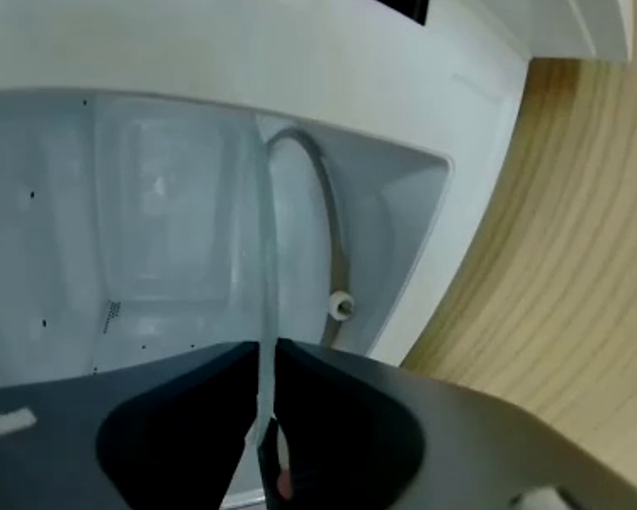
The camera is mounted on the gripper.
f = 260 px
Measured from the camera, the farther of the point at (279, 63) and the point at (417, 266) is the point at (417, 266).
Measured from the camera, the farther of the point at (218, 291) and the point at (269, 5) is the point at (218, 291).
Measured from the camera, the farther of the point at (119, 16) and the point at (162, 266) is the point at (162, 266).
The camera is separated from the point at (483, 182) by 75 mm.
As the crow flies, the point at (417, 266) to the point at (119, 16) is 90 mm.
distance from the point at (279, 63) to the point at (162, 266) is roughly 334 mm
